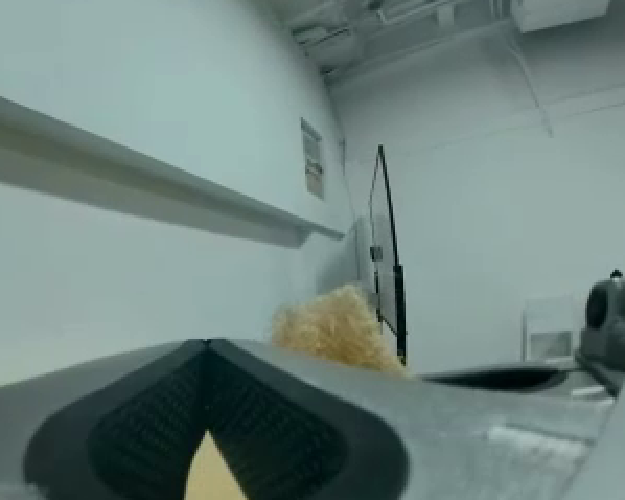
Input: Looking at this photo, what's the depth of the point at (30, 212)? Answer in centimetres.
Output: Roughly 57.7 centimetres.
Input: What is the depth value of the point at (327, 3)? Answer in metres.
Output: Roughly 1.918 metres.
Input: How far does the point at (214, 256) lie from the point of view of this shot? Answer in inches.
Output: Roughly 50.3 inches.
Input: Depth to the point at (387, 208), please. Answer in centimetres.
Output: Roughly 155.3 centimetres.
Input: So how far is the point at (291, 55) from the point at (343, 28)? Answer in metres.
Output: Roughly 0.569 metres.
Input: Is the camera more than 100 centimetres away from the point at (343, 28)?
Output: Yes.
